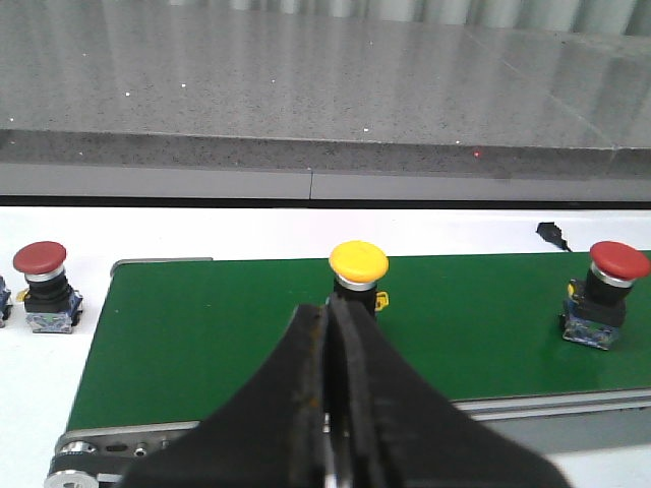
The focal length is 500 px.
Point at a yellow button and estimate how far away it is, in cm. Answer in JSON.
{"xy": [358, 261], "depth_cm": 31.3}
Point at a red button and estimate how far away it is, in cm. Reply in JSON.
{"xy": [617, 259], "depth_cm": 35.1}
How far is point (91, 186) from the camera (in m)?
0.585
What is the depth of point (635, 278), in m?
0.344
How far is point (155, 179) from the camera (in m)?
0.587
